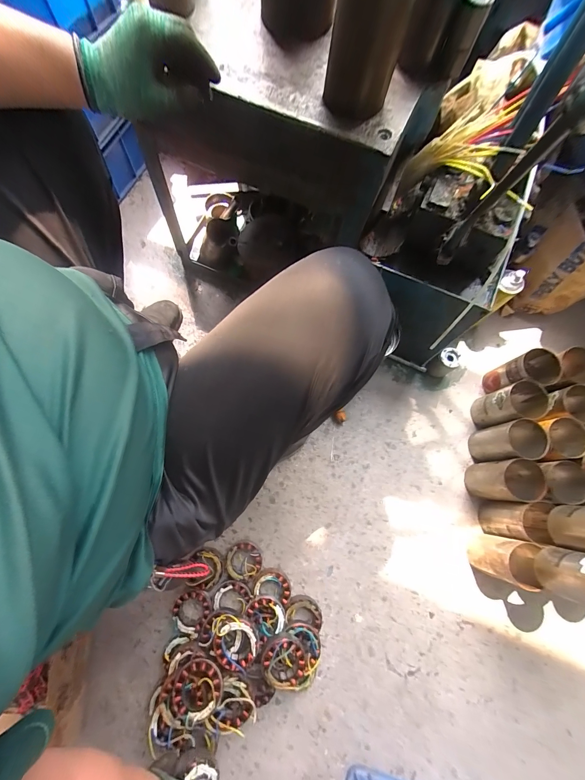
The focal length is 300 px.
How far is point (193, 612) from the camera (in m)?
0.65
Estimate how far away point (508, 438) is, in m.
0.67
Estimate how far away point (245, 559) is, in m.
0.66
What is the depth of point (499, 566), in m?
0.63
